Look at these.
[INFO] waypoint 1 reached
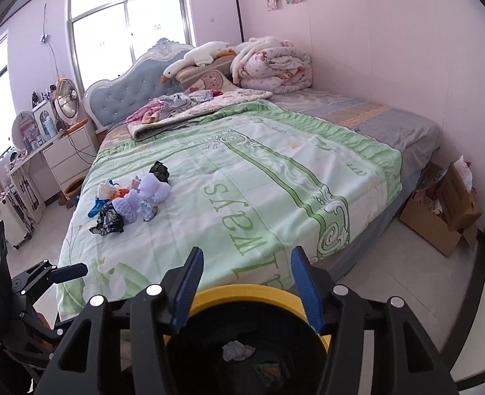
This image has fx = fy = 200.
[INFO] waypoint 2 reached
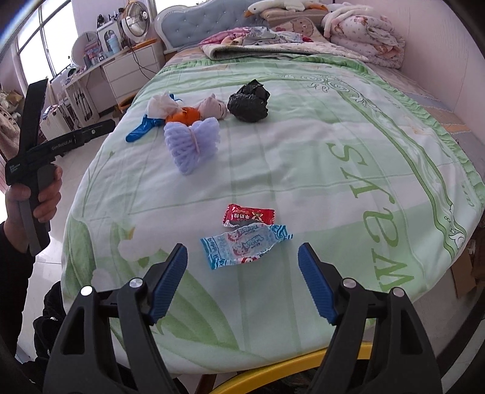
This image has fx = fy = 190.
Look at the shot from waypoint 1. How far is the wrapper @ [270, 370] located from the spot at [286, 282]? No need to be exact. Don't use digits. Nine inches.
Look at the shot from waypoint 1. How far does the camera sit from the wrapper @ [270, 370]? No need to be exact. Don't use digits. Thirteen inches.
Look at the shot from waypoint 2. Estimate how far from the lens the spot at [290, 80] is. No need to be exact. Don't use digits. Seventeen inches.
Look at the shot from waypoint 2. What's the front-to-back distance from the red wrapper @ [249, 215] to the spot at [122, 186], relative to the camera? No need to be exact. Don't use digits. Two inches.
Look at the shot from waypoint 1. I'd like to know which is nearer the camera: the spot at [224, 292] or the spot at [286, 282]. The spot at [224, 292].
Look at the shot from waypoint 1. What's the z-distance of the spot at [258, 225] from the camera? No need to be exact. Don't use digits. Fifteen inches.
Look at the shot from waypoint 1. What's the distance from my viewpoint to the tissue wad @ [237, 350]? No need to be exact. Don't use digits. Fourteen inches.
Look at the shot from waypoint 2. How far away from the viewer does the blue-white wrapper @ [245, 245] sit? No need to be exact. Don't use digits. Seven inches.
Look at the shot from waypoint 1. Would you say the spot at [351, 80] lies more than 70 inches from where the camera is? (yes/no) No.
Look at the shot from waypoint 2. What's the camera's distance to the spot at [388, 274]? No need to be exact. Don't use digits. Six inches.
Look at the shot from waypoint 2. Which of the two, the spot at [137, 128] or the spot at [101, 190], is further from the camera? The spot at [137, 128].
